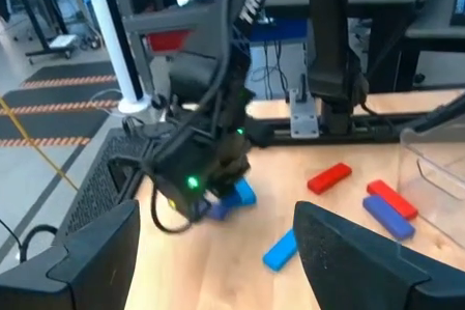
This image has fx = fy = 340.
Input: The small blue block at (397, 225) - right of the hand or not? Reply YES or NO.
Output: YES.
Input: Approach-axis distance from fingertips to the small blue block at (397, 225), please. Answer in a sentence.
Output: In the pointing direction, the distance still to close between the jaws and the small blue block at (397, 225) is 30.1cm.
